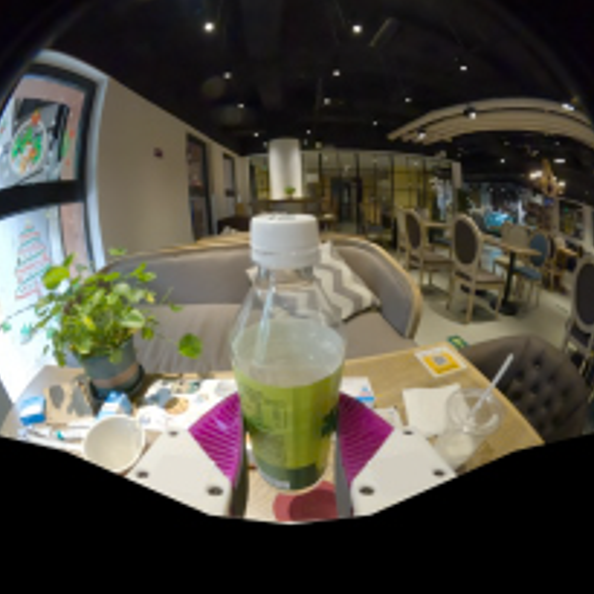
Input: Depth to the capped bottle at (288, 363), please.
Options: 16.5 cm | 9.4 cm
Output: 9.4 cm
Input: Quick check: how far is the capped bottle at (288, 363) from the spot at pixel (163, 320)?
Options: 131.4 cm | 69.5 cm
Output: 131.4 cm
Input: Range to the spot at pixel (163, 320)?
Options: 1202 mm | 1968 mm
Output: 1202 mm
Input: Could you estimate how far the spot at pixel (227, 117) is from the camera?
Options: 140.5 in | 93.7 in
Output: 140.5 in
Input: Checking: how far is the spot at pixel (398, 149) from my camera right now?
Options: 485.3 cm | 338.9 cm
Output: 485.3 cm
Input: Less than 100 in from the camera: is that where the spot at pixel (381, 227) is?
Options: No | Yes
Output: No
